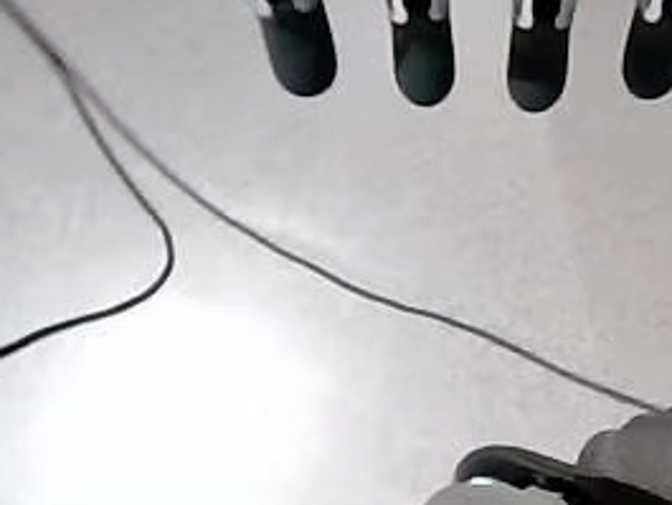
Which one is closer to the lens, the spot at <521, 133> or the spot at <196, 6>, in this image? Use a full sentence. Weighing the spot at <521, 133> against the spot at <196, 6> for camera distance, the nearer is the spot at <521, 133>.
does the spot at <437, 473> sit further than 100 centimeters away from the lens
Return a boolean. false
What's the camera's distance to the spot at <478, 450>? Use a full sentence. The image puts the spot at <478, 450> at a depth of 54.0 centimeters.
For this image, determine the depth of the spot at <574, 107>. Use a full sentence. Seen from the camera, the spot at <574, 107> lies at a depth of 61.3 centimeters.
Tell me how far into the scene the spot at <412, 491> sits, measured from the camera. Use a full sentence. Along the camera's viewing axis, the spot at <412, 491> is 54.0 centimeters out.
